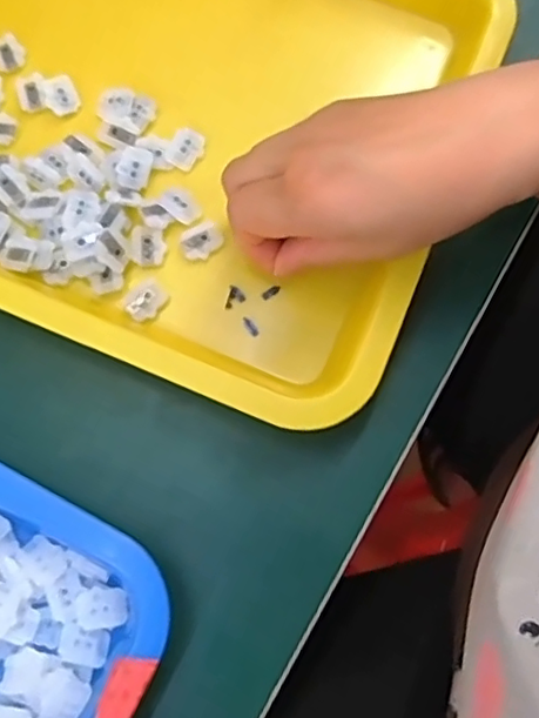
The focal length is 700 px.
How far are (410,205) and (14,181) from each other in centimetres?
20.7

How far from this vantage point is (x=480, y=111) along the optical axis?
0.904ft

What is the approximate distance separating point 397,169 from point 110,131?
16.9cm

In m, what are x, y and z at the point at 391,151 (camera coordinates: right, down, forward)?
(0.048, -0.083, 0.276)

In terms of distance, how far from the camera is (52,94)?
370 millimetres

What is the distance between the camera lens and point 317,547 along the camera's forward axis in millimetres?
332

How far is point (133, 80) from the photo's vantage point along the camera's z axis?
405 millimetres

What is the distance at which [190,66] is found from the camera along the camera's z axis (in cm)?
40.7

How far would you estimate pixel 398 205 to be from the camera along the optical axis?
28.2cm

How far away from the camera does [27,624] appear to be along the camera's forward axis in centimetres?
31.9

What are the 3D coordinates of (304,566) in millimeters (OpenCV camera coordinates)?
(15, 94, 332)

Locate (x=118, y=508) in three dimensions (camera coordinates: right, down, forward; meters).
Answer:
(-0.073, 0.069, 0.336)

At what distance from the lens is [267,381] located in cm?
34.4

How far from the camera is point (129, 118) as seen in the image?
0.366 m
